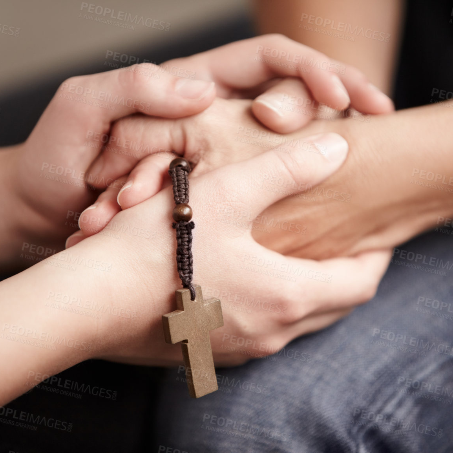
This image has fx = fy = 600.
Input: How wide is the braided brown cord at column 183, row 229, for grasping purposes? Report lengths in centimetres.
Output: 0.8cm.
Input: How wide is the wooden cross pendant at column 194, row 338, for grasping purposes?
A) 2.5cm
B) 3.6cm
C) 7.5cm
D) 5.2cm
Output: A
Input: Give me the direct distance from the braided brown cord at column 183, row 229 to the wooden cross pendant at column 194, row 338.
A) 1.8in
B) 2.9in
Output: A
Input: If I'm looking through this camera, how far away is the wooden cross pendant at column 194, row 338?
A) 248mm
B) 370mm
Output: A
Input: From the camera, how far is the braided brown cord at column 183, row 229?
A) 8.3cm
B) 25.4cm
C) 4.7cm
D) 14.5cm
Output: B
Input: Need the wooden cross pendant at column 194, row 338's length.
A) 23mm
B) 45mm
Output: B
